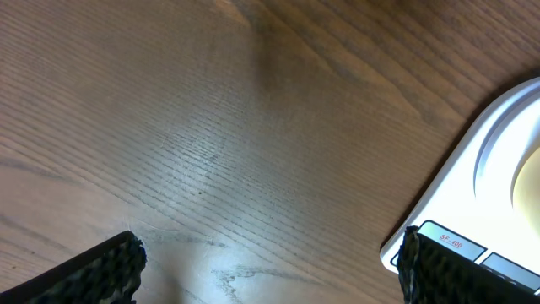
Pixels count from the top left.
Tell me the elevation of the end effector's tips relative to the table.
5.6 inches.
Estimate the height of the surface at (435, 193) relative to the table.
0.8 inches.
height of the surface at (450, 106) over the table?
0.0 inches.
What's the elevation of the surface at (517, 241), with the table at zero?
0.9 inches.
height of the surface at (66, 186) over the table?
0.0 inches.
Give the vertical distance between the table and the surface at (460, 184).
0.8 inches.
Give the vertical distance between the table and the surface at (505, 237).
0.9 inches.
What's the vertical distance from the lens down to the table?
9.0 inches.
